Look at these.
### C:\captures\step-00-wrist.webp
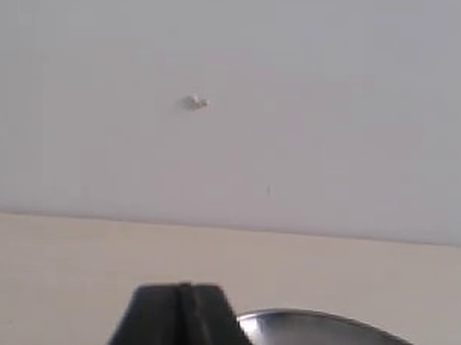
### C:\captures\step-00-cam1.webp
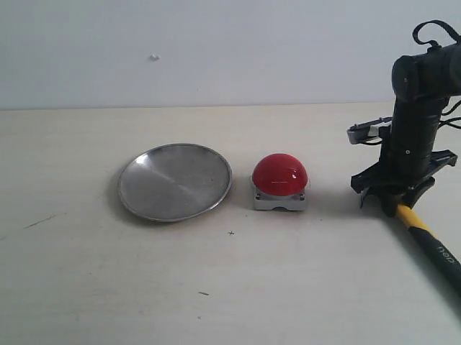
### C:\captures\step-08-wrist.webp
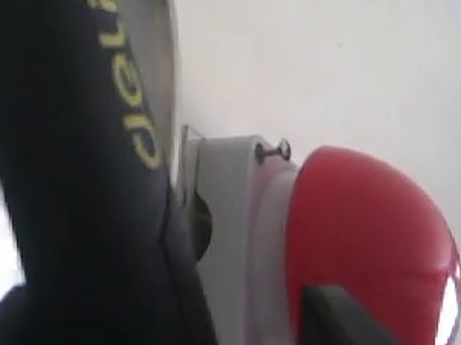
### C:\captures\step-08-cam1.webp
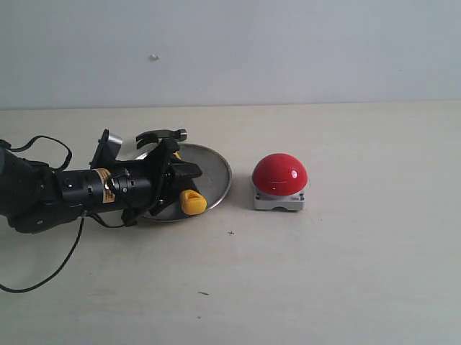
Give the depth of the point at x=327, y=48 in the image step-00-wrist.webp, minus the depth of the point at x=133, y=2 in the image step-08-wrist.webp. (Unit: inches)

19.3 inches

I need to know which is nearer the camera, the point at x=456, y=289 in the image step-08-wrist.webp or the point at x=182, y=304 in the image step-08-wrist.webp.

the point at x=182, y=304 in the image step-08-wrist.webp

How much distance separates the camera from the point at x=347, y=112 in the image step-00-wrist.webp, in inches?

around 28.2 inches

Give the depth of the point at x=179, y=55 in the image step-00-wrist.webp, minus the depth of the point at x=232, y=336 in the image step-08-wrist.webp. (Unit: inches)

17.0 inches

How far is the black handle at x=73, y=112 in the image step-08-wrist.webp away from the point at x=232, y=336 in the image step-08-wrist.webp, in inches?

around 6.1 inches

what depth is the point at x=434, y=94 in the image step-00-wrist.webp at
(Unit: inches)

around 28.7 inches

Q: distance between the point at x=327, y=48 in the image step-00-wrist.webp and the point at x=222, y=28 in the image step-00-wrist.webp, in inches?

around 3.9 inches

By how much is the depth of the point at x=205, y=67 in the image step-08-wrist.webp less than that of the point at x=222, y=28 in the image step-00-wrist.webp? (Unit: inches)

15.5 inches

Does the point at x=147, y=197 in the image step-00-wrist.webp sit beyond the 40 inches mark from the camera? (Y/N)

N

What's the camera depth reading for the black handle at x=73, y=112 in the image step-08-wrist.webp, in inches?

around 3.4 inches

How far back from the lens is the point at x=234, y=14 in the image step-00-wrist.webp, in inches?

around 25.8 inches

